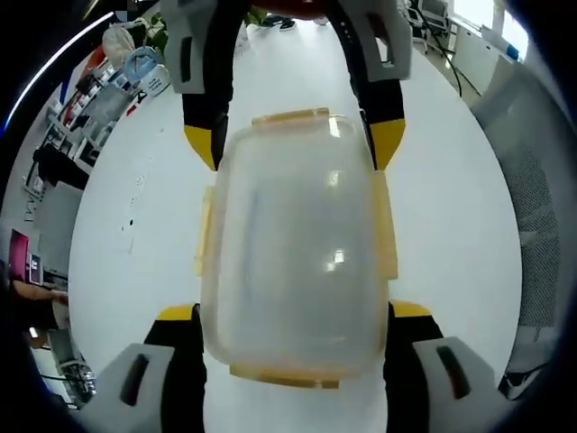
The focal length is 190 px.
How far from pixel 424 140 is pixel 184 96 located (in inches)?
9.67

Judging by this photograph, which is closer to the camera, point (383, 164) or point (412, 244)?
point (383, 164)

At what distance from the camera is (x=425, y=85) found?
0.211 m

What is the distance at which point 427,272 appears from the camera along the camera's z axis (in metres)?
0.137

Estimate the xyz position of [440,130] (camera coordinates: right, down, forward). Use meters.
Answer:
(0.200, -0.116, 0.179)

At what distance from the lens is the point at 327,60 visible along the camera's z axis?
0.273 metres

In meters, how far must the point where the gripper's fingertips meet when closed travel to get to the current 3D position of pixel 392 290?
0.093

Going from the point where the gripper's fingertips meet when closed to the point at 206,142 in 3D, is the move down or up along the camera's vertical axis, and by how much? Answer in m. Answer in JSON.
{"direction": "up", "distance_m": 0.096}

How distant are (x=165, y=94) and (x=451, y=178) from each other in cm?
71.4

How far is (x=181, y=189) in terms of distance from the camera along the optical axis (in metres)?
0.229

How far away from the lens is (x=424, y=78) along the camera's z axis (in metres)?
0.218

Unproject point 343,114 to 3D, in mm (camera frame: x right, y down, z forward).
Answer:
(65, -131, 214)

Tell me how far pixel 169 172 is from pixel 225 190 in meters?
0.159

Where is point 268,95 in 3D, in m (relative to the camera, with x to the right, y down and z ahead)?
(-0.038, -0.192, 0.259)

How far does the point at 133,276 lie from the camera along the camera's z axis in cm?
20.6

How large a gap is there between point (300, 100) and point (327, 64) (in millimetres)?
130

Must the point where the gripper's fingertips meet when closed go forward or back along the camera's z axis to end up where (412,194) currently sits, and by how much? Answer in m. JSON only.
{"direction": "forward", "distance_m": 0.040}

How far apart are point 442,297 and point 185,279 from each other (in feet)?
0.886

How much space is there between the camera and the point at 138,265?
0.209m

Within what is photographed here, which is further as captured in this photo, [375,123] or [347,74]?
[347,74]

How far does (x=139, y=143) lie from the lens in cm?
32.8

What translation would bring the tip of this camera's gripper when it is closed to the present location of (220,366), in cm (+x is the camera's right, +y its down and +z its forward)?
(-7.4, 10.9, 2.0)

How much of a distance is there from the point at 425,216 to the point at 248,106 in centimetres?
28.2

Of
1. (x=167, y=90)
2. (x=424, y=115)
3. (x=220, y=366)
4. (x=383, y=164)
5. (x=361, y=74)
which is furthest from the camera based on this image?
(x=167, y=90)

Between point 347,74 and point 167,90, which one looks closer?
point 347,74

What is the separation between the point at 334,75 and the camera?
0.250 meters

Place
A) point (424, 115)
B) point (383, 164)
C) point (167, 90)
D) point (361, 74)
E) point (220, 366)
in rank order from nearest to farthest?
point (361, 74), point (383, 164), point (220, 366), point (424, 115), point (167, 90)
